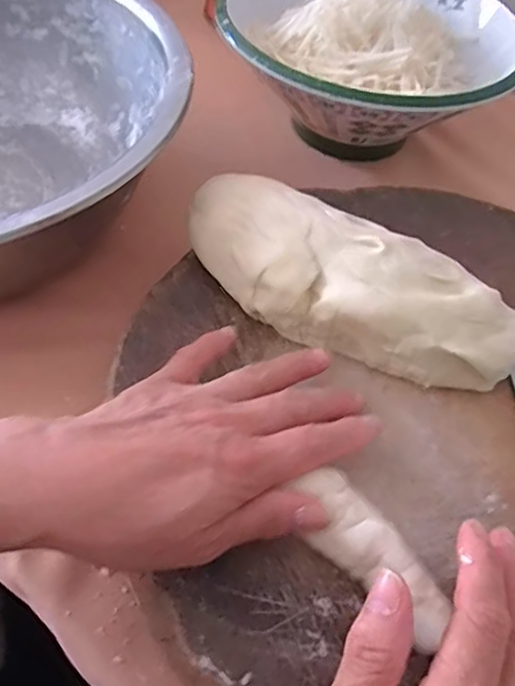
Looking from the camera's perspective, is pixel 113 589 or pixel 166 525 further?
pixel 113 589

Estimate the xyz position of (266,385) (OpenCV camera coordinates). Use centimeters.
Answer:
(0.4, 2.0, 29.9)

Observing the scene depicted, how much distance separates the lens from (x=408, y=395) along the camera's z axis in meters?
0.341

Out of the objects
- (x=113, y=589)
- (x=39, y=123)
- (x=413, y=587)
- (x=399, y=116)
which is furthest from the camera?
(x=39, y=123)

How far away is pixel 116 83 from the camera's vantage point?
489 mm

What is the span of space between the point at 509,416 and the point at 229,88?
39.4cm

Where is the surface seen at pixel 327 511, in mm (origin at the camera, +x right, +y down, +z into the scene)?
(29, 71, 269)

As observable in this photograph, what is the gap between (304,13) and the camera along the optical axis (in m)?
0.477

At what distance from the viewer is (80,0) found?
0.480m

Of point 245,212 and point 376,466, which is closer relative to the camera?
point 376,466

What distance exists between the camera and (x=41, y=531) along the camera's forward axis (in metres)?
0.227

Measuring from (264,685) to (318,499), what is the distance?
0.074m

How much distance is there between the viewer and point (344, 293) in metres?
0.328

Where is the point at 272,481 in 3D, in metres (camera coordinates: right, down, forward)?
(0.006, 0.058, 0.267)

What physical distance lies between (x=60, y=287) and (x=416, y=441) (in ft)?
0.780

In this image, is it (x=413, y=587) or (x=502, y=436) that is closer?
(x=413, y=587)

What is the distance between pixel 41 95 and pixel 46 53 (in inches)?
1.30

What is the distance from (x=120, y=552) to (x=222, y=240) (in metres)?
0.182

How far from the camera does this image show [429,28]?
1.560ft

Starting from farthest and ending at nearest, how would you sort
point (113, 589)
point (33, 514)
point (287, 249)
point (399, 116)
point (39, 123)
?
1. point (39, 123)
2. point (399, 116)
3. point (287, 249)
4. point (113, 589)
5. point (33, 514)

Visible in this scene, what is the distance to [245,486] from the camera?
0.254 metres

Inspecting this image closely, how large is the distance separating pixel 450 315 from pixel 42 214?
20.8 centimetres

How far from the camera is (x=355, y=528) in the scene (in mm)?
264
